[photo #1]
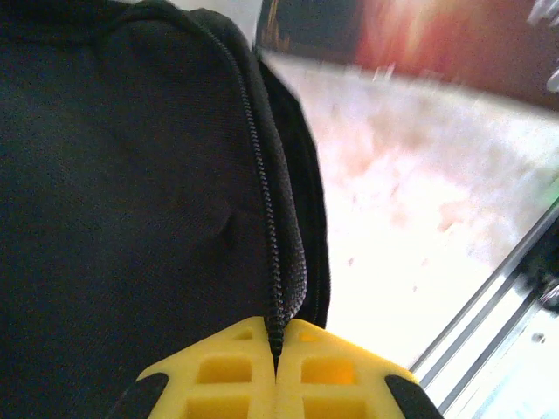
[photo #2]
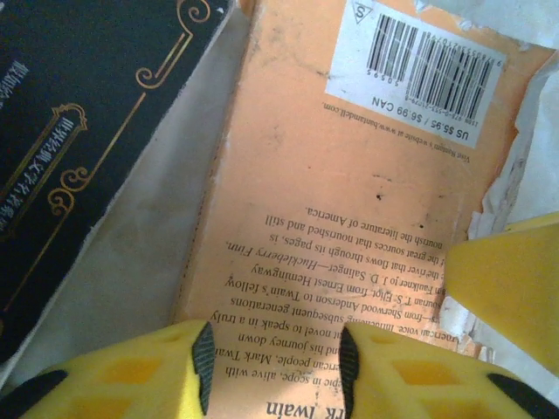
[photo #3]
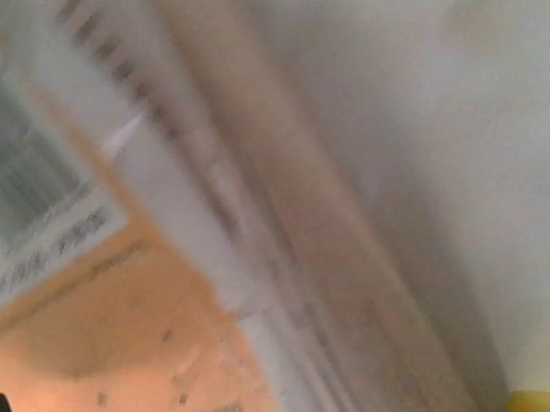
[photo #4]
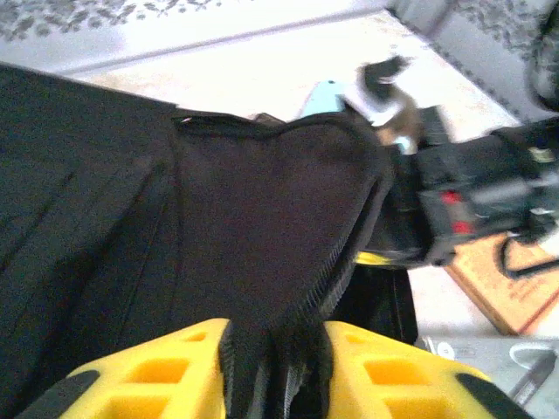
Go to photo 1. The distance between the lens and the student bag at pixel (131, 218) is 20.6 centimetres.
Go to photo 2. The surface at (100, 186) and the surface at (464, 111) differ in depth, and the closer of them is the surface at (100, 186).
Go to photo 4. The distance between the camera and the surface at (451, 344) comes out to 30.0 centimetres.
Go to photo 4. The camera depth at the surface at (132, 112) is 29.0 centimetres.
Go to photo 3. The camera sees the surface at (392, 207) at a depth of 8.9 centimetres.
